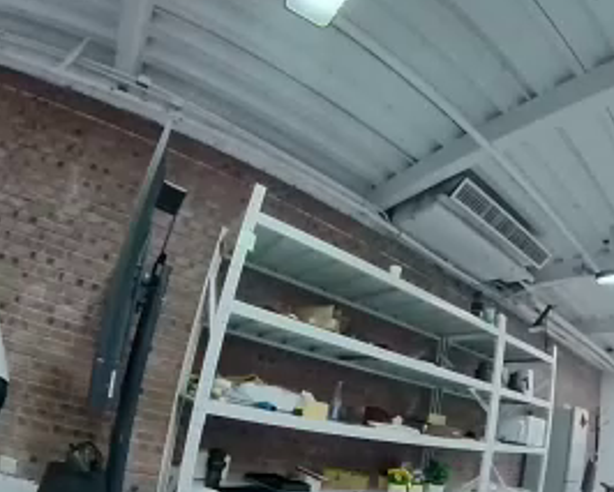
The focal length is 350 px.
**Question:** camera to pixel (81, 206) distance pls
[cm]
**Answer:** 187.0

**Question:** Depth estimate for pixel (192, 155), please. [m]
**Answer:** 2.268

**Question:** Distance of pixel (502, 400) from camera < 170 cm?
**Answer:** No.

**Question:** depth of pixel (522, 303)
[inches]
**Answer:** 131.6

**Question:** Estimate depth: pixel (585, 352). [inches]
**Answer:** 164.2

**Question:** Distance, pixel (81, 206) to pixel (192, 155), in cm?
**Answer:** 74.1

